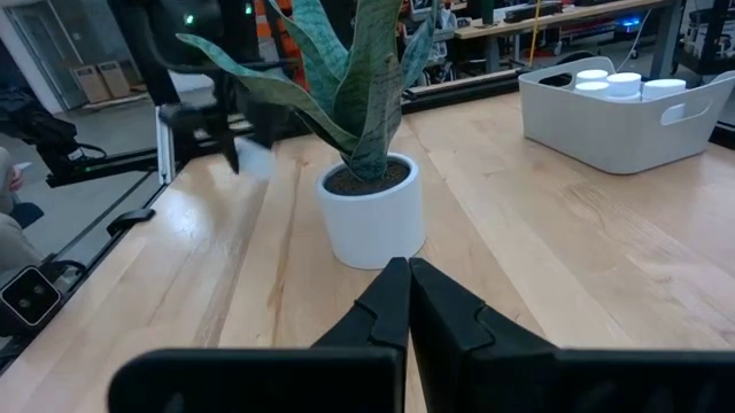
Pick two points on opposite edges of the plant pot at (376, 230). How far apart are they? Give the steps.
Real span ≈ 8.7 cm
Edge pixels: (326, 222), (422, 204)
Span in pixels = √((422 − 326)² + (222 − 204)²) = 98 px
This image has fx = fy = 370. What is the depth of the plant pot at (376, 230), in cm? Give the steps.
Distance from the camera = focal length × real span / span in pixels = 370 × 8.7 / 98 = 32.8 cm
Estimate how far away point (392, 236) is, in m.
0.322
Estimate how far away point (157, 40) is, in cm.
33.6
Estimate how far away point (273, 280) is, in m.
0.350
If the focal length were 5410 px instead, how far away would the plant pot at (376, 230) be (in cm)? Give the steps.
Distance from the camera = focal length × real span / span in pixels = 5410 × 8.7 / 98 = 480.3 cm
